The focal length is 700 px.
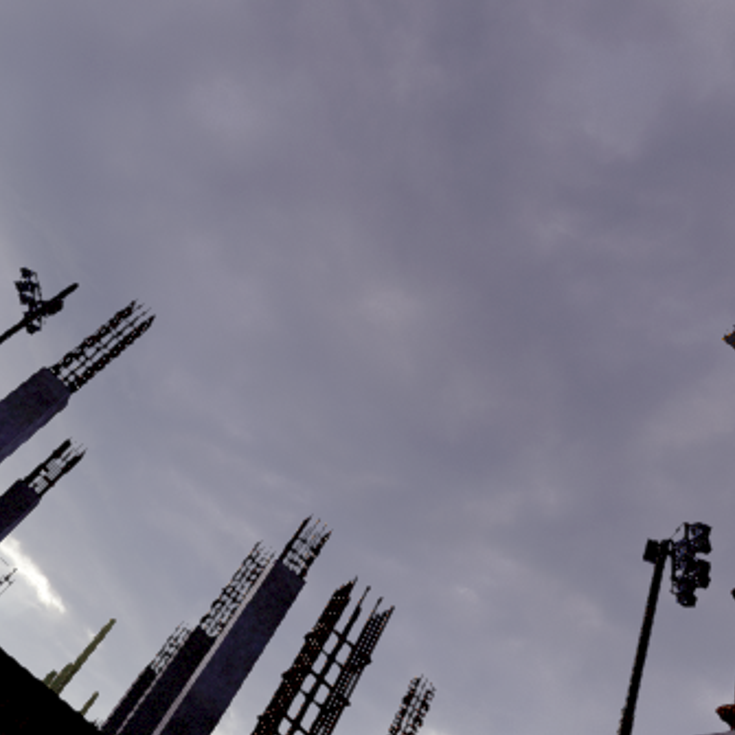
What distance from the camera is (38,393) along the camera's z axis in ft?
36.8

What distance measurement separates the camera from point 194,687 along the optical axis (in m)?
10.3

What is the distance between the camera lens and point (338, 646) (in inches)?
269

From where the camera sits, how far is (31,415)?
36.1 ft

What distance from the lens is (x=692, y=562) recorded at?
21483 millimetres

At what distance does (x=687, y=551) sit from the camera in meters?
21.2

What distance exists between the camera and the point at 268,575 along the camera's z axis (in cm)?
1154

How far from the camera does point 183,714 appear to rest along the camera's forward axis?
10.1 metres
